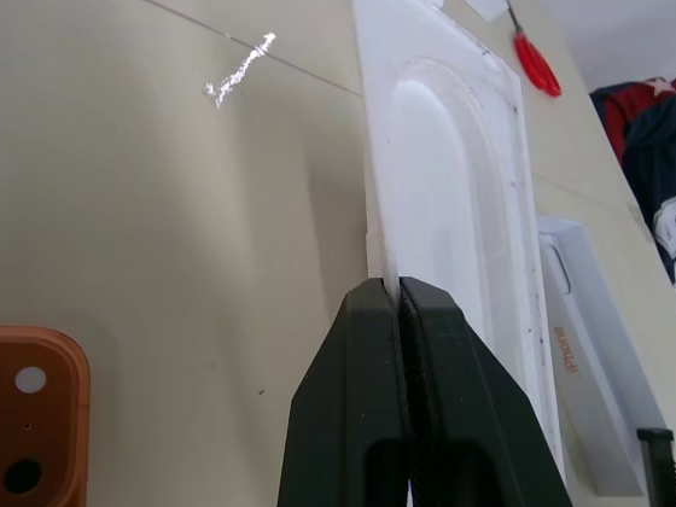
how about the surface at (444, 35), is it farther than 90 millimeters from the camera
yes
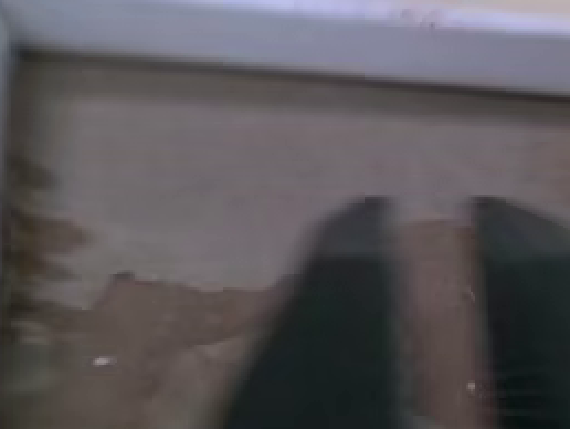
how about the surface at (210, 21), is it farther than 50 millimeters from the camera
yes
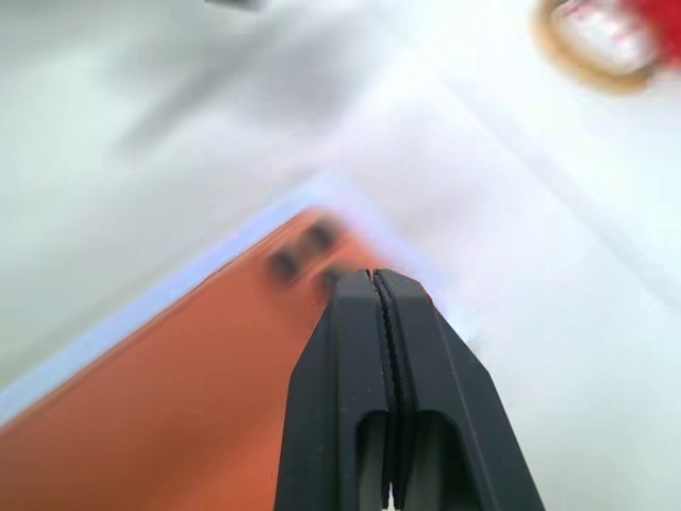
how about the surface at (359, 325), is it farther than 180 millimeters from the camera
no
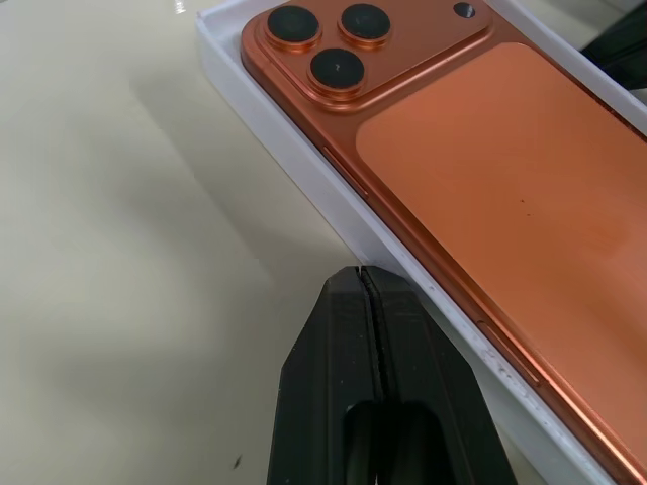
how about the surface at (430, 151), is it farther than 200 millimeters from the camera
no
